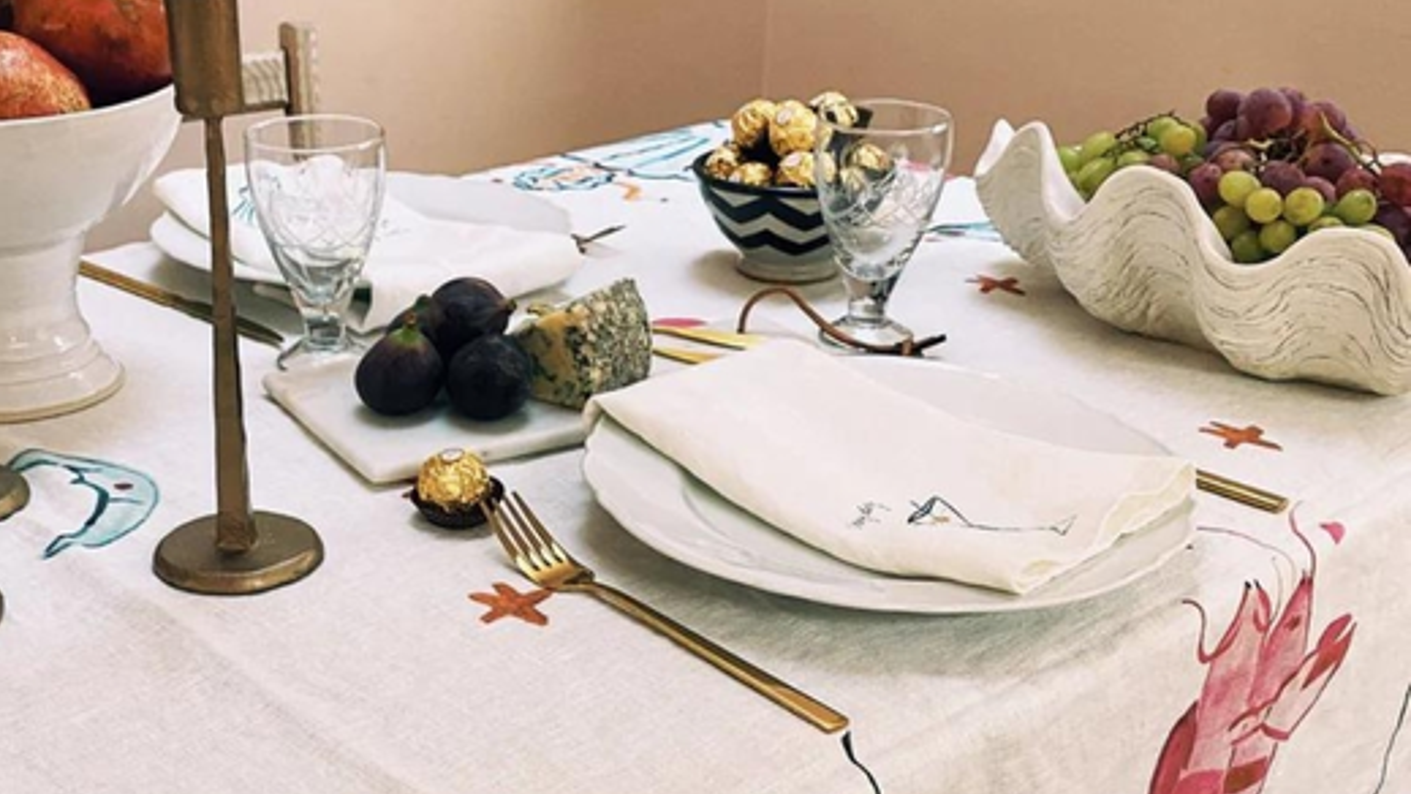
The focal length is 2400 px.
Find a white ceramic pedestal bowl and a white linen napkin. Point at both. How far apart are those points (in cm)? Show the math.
White ceramic pedestal bowl: pixel (12, 243), depth ≈ 118.8 cm
White linen napkin: pixel (895, 471), depth ≈ 108.1 cm
Difference in the image plane ≈ 43.6 cm
Depth difference = 118.8 - 108.1 = 10.7 cm
Total distance = √(difference in the image plane² + depth difference²) = √(43.6² + 10.7²) = 44.9 cm
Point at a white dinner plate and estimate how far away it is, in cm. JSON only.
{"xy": [838, 580], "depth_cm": 100.4}
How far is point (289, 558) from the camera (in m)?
1.053
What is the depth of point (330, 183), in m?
1.189
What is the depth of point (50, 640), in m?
0.999
